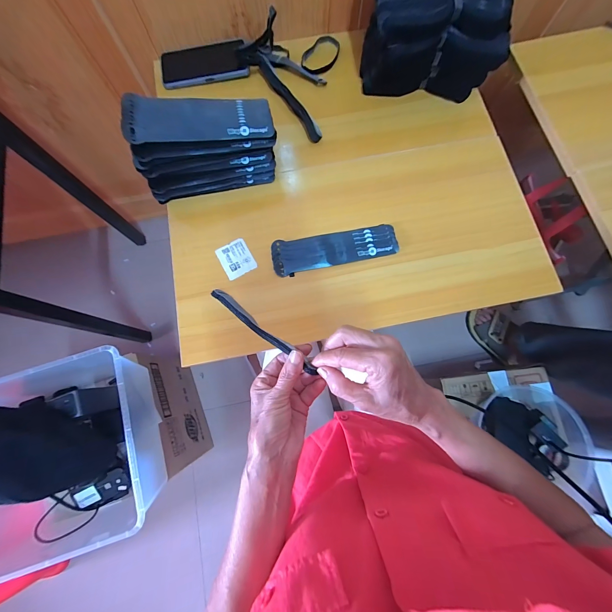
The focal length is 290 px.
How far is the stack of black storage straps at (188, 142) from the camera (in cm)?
44.3
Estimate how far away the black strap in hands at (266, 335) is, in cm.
34.1
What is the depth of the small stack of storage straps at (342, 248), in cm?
46.0
